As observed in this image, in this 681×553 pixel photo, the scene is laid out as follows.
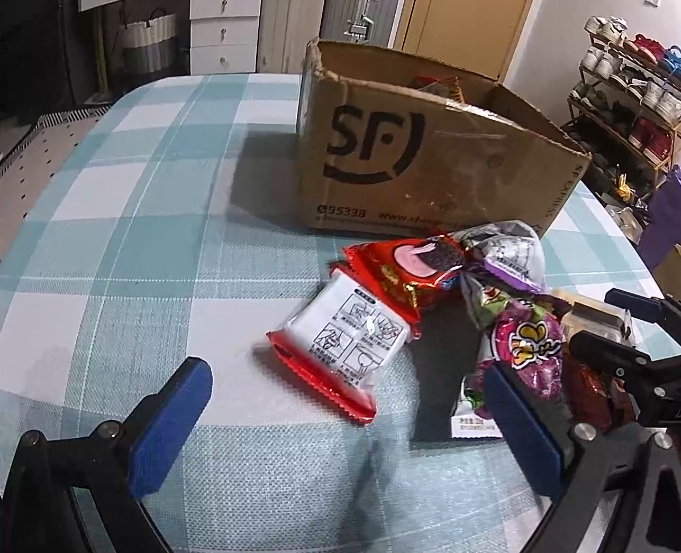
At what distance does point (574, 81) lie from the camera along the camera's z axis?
1.66 m

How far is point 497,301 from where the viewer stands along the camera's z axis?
0.15 meters

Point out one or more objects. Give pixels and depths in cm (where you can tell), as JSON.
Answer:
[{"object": "red cookie packet", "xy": [403, 269], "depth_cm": 18.3}, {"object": "brown SF cardboard box", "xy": [425, 158], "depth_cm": 18.3}, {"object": "shoe rack", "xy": [642, 89]}]

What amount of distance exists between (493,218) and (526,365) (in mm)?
117

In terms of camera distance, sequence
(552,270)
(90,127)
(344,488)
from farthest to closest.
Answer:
(90,127) > (552,270) > (344,488)

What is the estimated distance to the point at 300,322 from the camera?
0.516 feet

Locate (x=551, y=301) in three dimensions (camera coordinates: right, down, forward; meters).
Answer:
(0.127, 0.015, 0.168)

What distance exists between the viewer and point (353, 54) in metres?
0.26

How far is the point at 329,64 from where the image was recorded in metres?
0.26

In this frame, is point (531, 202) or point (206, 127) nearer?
point (531, 202)

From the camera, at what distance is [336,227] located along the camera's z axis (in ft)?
0.74

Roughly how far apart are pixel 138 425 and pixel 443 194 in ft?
0.67

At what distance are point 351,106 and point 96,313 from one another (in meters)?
0.19

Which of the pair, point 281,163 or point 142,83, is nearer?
point 281,163

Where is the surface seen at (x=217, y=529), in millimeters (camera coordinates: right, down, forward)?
(-56, 113, 106)

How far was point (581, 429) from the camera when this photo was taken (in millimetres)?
63

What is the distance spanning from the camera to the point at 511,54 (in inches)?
80.13

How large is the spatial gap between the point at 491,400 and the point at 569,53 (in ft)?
9.45
